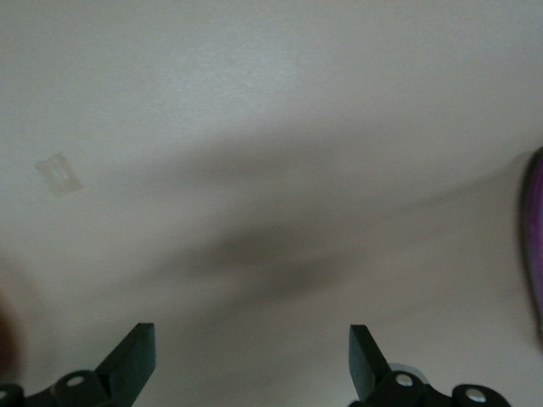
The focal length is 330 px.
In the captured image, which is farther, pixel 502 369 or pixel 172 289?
pixel 502 369

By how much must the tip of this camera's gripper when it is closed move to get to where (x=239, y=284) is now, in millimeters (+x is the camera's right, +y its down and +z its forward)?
(-19, 3, 112)

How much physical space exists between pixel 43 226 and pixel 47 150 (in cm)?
5.9

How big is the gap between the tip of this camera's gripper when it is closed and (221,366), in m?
0.157

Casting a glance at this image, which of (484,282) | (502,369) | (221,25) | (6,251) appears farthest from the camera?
(502,369)

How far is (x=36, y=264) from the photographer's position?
0.255 metres

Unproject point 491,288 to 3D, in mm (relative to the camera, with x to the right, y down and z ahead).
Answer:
(202, 76, 303)

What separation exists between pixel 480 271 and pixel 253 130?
0.788 feet

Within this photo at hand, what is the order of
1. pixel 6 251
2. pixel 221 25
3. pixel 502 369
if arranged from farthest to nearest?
pixel 502 369, pixel 6 251, pixel 221 25

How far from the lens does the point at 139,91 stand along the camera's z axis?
9.13 inches

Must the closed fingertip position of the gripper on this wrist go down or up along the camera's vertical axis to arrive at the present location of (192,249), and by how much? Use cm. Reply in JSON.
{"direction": "up", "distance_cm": 2.8}

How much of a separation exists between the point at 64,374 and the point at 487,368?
0.397 meters

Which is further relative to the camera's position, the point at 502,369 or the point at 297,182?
the point at 502,369

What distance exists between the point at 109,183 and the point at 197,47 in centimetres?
11.9

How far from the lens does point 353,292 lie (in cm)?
28.9

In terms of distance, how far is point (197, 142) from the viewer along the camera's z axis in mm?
244

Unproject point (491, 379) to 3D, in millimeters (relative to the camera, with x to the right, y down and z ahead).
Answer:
(220, 174, 330)

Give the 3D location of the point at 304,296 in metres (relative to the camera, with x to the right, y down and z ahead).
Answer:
(0.026, 0.077, 0.285)

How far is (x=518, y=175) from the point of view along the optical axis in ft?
0.911

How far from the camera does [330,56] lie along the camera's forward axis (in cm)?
23.9

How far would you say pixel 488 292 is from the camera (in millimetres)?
303

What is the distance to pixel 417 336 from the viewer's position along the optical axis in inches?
12.11

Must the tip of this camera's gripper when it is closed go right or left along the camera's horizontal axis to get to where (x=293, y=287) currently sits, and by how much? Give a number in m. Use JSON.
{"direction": "right", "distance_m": 0.027}

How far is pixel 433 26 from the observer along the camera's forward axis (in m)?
0.241

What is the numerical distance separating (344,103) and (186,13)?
128mm

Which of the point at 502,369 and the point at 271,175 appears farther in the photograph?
the point at 502,369
